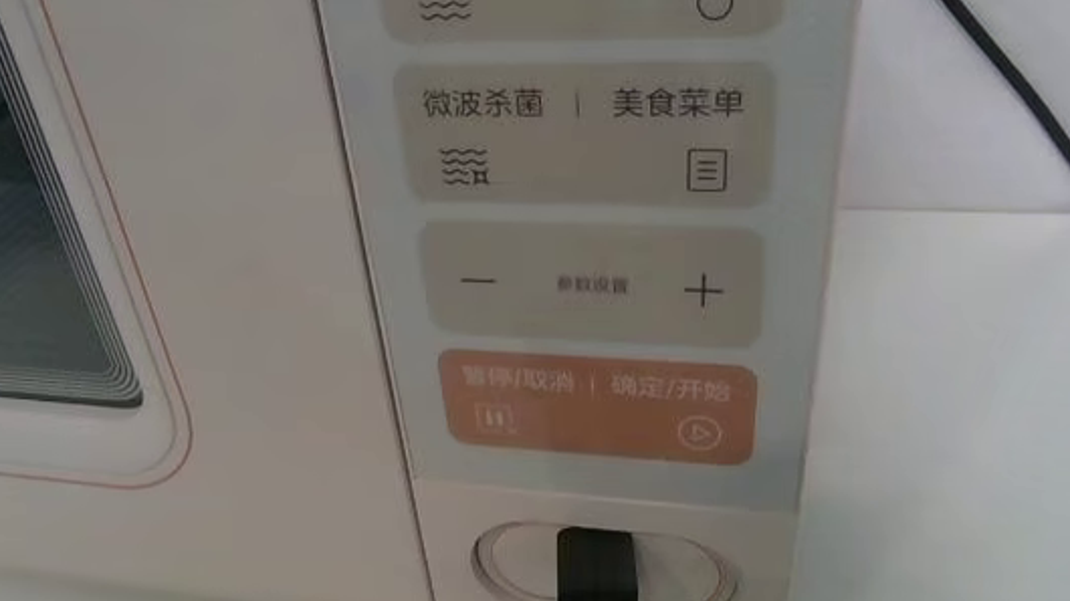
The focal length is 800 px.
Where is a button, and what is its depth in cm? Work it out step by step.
Pixel: (643, 285)
Opposite edges: (427, 279), (762, 288)
Size in pixels = √((762 - 427)² + (288 - 279)²) = 335 px
Real size ≈ 5.8 cm
Distance = focal length · real size / size in pixels = 800 · 5.8 / 335 = 13.9 cm
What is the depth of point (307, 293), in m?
0.150
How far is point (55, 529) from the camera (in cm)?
20.8
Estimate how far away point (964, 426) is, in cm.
27.2
